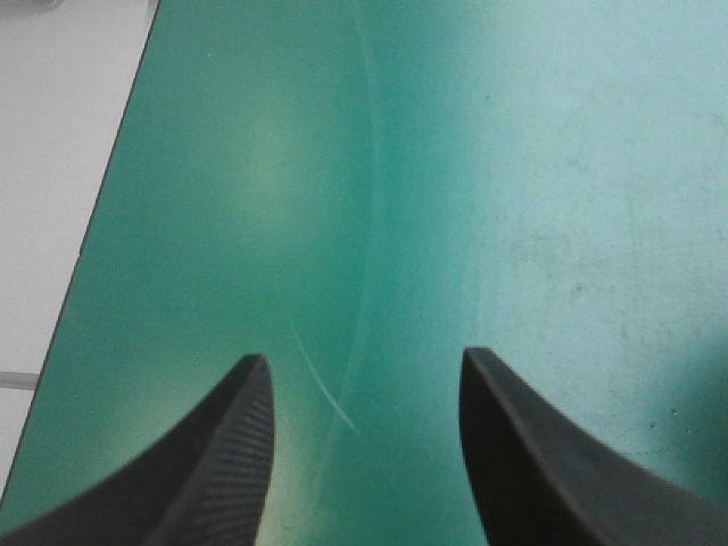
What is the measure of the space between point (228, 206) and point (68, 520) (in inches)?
12.96

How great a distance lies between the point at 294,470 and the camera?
316 mm

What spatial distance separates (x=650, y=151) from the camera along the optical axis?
35.5 centimetres

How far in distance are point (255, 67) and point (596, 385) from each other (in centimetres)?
31.6

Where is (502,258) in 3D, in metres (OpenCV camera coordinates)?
(0.087, 0.008, 0.343)

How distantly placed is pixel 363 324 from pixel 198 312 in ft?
0.350

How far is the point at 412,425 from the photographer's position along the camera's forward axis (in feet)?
1.034

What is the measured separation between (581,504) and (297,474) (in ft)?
0.903

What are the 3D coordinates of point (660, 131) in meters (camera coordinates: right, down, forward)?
(0.190, -0.072, 0.358)

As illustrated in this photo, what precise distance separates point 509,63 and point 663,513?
37.3cm

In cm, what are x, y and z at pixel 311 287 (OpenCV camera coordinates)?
(-3.1, 2.7, 35.4)

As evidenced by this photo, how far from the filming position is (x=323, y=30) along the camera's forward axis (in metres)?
0.426

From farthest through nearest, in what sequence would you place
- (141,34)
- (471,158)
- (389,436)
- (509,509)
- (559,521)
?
1. (141,34)
2. (471,158)
3. (389,436)
4. (509,509)
5. (559,521)

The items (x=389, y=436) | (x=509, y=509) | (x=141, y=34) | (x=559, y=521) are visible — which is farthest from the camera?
(x=141, y=34)

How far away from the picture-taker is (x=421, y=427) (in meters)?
0.315

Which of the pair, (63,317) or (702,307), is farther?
(63,317)

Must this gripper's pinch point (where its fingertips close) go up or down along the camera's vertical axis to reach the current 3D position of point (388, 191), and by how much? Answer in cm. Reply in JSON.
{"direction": "up", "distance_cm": 6.7}

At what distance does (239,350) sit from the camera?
34.6 centimetres

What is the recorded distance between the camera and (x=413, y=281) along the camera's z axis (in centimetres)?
34.6

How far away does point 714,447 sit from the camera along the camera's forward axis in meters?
0.291

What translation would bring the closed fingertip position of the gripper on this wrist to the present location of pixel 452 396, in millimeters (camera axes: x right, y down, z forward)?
(51, 54, 198)

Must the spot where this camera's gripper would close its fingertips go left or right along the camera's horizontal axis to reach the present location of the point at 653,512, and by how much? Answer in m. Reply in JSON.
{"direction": "right", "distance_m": 0.030}

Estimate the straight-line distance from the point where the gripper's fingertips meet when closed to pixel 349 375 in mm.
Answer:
216

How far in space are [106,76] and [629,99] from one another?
0.383 m

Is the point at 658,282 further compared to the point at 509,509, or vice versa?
the point at 658,282

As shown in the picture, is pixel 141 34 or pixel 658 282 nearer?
pixel 658 282

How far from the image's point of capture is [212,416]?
91 mm
